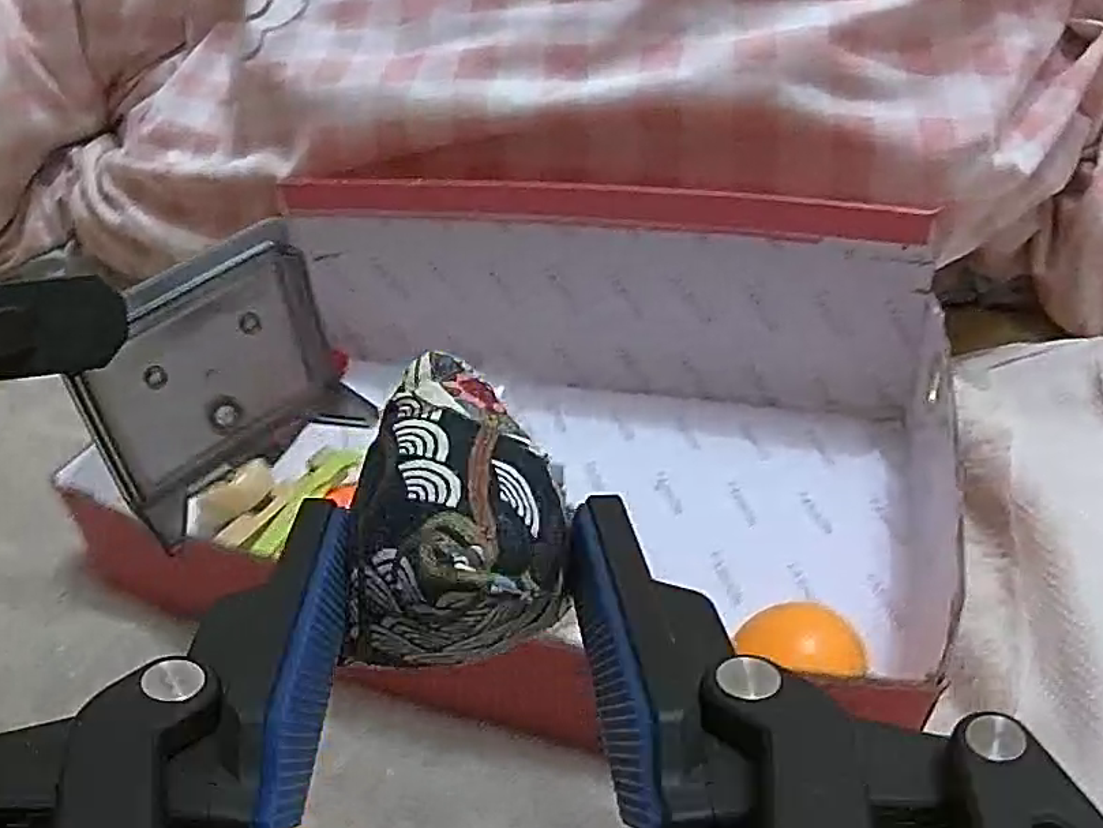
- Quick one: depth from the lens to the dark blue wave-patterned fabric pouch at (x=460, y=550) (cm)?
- 9.9 cm
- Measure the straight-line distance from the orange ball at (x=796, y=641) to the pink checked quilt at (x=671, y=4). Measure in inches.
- 9.3 in
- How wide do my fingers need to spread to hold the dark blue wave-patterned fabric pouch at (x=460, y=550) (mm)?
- 30 mm
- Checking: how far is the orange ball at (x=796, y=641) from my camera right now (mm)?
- 184 mm
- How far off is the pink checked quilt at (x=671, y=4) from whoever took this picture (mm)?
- 308 mm
